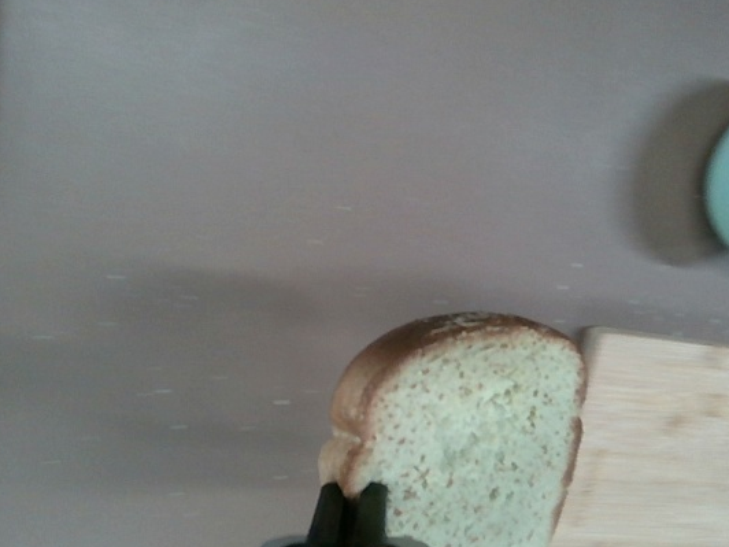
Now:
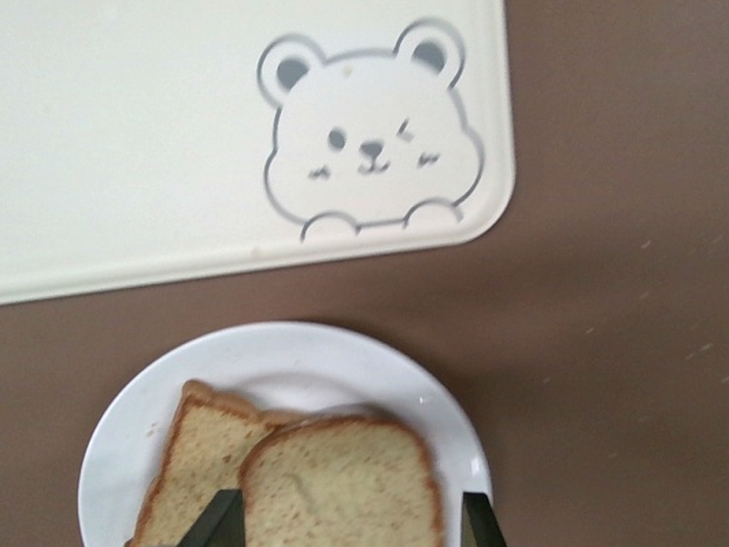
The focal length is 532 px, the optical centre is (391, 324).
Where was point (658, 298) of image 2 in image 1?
[118, 329]
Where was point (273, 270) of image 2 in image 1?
out of view
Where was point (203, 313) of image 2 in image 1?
out of view
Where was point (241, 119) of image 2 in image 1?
out of view
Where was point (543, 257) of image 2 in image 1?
[1, 249]
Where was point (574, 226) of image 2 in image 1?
[41, 232]
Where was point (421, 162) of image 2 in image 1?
out of view
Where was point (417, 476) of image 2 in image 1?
out of view
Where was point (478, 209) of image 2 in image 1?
out of view
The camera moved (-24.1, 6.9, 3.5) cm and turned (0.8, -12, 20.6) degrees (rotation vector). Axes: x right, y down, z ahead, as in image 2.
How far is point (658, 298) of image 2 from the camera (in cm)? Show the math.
Match in image 1: (118, 329)
Lens distortion: small
Corrected for the turn = (118, 329) rotated by (-0.8, 12, -20.6) degrees = (263, 405)
Disparity in x = 263 − 658 = -395 px
Pixels from centre = 263 − 391 = -128 px
Depth = (focal length × move right − pixels from centre × move ahead) / disparity = (532 × (-24.1) − (-128) × 3.5) / (-395) = (-12821.2 − (-448)) / (-395) = -12373.2 / (-395) = 31.3 cm
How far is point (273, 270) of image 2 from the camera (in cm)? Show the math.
Match in image 1: out of view, so can't triangulate
Depth by eye ≈ 29.4 cm
